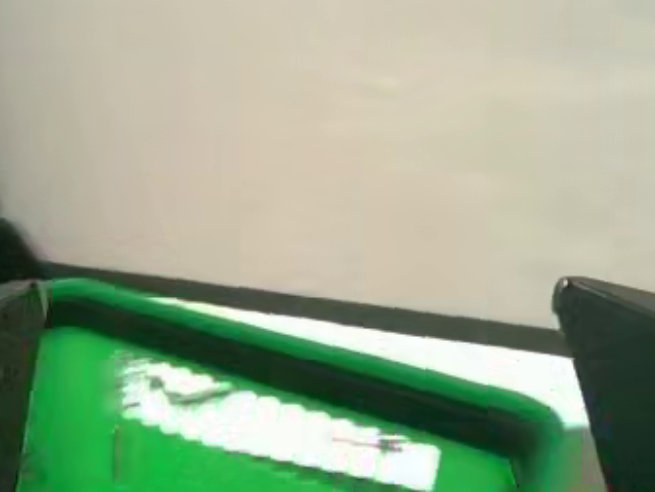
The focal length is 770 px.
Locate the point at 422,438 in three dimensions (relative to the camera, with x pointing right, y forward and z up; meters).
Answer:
(0.037, 0.307, -0.076)

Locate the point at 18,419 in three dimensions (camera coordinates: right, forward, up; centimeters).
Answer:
(-3.8, 8.9, -2.1)

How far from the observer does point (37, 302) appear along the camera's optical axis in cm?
10.0

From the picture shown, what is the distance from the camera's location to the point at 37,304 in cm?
10.0

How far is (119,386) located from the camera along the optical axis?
1.205 feet

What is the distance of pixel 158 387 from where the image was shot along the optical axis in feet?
1.18

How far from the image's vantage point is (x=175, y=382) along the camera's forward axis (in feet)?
1.16

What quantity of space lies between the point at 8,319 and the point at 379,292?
78.7 cm

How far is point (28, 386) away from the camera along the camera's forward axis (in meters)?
0.10

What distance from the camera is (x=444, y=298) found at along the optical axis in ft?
2.76

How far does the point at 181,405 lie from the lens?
35.6cm

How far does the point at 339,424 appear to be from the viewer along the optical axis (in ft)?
1.05

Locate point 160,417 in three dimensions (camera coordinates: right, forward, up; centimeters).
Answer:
(-8.1, 36.2, -8.3)
